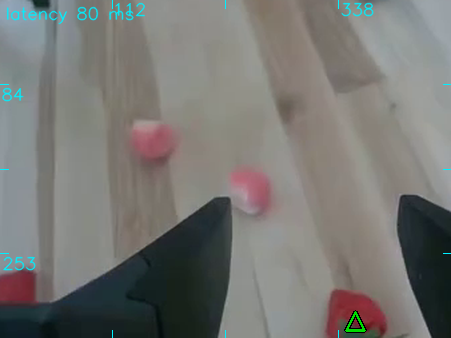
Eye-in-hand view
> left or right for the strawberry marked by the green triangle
Right
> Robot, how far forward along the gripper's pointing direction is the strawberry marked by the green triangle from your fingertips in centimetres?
Roughly 7.7 cm
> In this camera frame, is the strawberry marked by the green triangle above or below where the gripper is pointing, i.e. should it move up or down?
Down
